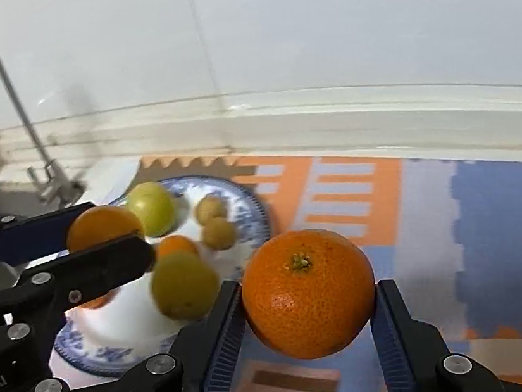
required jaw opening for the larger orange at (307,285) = 39 mm
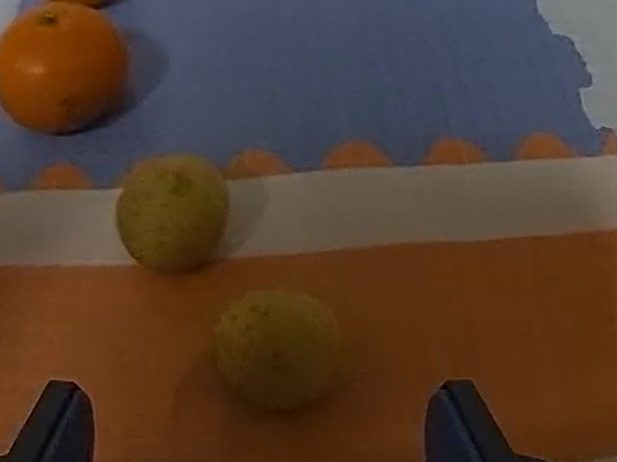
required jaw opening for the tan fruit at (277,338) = 26 mm
